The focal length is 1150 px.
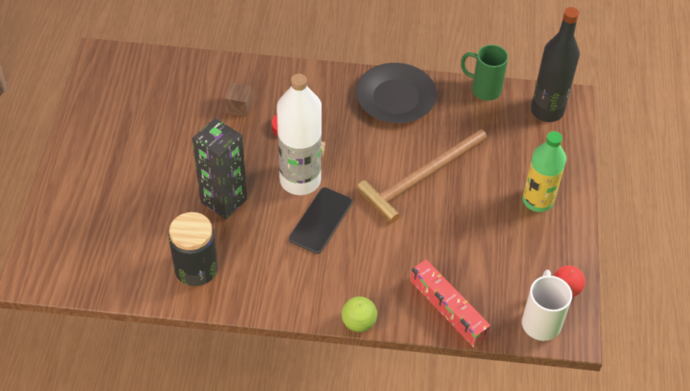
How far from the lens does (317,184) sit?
243.4 cm

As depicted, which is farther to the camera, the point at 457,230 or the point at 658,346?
the point at 658,346

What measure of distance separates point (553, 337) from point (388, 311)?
32.4 cm

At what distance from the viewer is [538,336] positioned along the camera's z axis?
2.22 m

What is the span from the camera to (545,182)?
233.7cm

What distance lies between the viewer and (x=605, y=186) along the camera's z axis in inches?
138.71

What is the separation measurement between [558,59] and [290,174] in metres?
0.61

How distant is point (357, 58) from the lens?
12.533 ft

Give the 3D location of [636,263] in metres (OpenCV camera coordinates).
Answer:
(0.851, 0.198, 3.356)

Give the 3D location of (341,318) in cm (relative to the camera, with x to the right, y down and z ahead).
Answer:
(-0.7, 24.0, 225.2)

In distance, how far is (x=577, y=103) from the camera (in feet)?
8.53

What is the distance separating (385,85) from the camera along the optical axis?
2615mm

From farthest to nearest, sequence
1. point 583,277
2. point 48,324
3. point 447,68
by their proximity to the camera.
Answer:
point 447,68
point 48,324
point 583,277

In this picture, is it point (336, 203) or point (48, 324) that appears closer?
point (336, 203)

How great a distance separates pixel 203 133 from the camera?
88.42 inches

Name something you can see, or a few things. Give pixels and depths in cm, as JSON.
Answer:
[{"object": "plate", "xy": [396, 93], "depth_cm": 260.1}, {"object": "mug", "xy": [548, 298], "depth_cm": 224.6}]

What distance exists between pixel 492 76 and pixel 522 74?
129.3 centimetres

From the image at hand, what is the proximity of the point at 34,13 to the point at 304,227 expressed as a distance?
1.95 m
